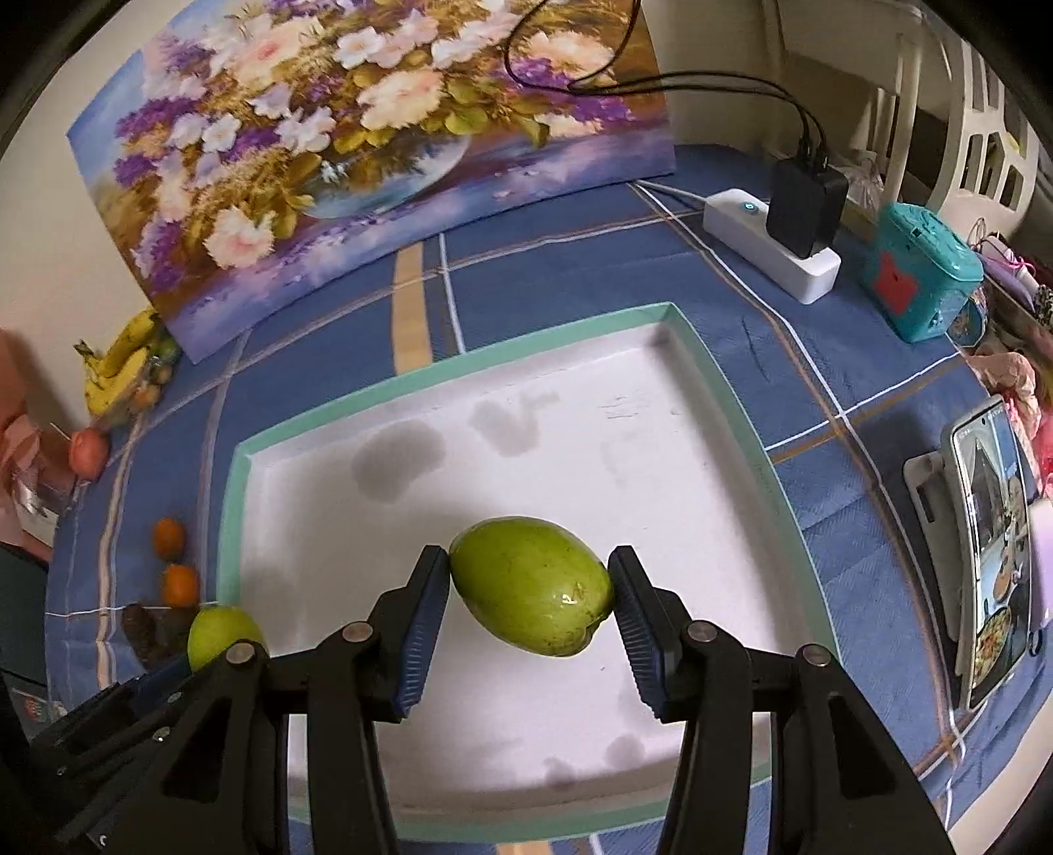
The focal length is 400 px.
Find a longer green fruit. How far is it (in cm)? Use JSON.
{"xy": [528, 580], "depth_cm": 9.7}
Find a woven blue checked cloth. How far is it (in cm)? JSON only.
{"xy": [839, 399], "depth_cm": 17.8}
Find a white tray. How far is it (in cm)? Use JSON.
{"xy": [609, 425], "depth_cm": 20.2}
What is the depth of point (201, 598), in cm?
20.6
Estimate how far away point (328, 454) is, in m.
0.23
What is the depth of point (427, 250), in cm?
31.9
